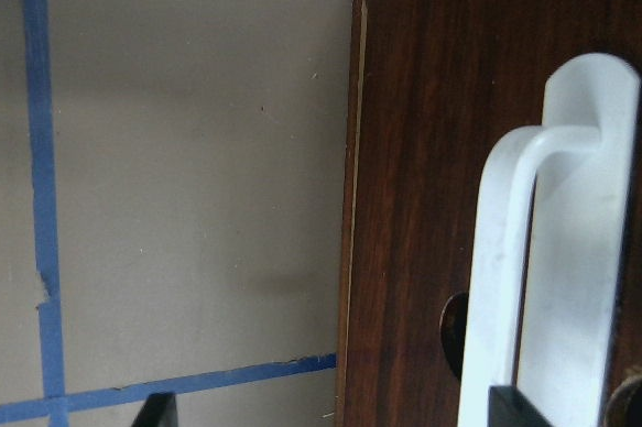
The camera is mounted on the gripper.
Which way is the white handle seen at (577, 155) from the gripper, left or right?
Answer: From what I can see, right.
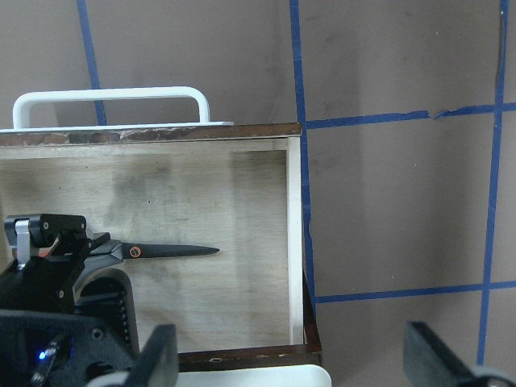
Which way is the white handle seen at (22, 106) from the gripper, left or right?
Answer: From what I can see, left.
